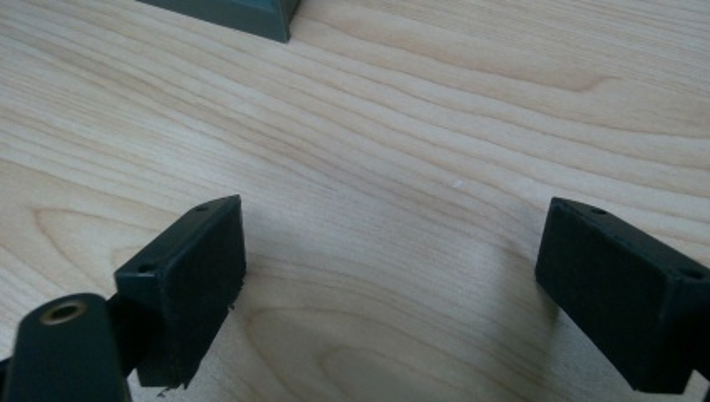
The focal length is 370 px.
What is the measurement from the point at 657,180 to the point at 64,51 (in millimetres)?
220

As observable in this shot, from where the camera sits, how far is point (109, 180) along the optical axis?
0.12 m

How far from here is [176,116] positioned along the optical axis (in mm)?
128

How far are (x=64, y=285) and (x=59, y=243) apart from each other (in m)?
0.01

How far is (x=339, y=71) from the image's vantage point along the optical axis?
136 mm

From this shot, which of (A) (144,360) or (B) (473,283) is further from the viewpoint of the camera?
(B) (473,283)

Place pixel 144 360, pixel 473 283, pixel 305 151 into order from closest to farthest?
pixel 144 360, pixel 473 283, pixel 305 151

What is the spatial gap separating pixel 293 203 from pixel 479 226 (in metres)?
0.06

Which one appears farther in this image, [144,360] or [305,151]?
[305,151]

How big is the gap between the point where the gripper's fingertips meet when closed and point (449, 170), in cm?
2.7

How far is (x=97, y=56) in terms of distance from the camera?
0.467ft

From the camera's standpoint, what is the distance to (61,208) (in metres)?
0.11

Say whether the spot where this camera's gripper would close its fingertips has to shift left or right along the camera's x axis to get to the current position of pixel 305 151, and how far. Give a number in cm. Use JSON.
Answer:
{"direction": "left", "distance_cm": 2.5}

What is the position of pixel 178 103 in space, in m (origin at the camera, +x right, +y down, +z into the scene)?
(-0.063, -0.035, 0.130)

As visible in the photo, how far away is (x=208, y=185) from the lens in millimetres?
115

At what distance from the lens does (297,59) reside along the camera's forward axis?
140mm

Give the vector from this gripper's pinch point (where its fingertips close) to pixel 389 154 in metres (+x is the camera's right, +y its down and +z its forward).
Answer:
(0.003, -0.021, 0.007)

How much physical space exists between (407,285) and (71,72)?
148mm

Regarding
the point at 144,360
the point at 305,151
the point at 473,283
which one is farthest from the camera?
the point at 305,151

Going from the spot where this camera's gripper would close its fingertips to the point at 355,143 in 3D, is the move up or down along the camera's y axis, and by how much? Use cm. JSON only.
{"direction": "up", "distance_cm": 2.6}

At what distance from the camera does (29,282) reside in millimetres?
101

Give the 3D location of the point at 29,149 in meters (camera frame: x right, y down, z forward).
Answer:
(-0.110, -0.017, 0.122)

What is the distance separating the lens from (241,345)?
0.306 feet

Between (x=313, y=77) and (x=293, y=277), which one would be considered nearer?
(x=293, y=277)

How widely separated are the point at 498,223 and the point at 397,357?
4.8cm

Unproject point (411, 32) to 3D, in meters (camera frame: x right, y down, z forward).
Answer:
(0.023, -0.068, 0.146)
